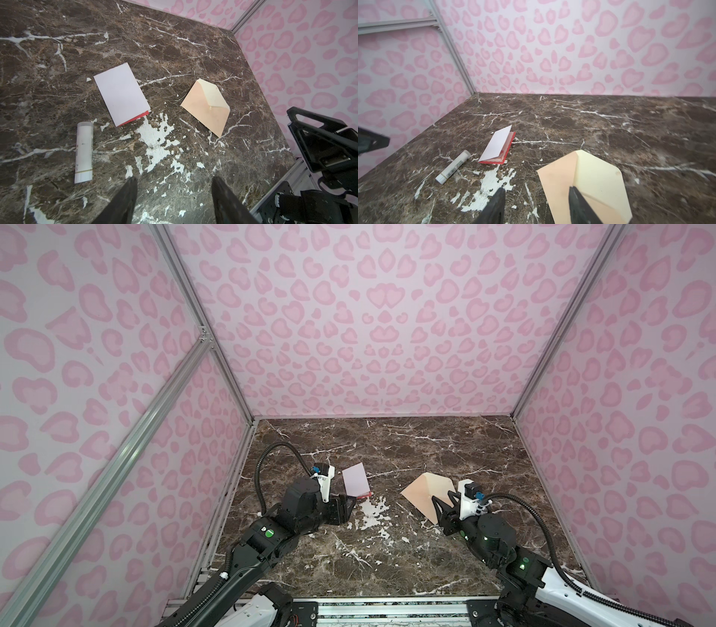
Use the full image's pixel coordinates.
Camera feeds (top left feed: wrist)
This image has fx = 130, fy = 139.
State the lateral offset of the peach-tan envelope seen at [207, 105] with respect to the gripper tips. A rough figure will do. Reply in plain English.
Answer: About 11 cm to the right.
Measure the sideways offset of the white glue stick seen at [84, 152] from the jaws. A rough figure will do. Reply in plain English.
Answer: 15 cm to the left or so.
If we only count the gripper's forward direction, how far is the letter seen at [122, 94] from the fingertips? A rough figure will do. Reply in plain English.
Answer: Still 22 cm.
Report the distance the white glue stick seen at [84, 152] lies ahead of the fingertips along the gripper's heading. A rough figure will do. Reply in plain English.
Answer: 11 cm forward.
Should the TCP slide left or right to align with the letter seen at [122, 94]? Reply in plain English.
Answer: From what I can see, left.
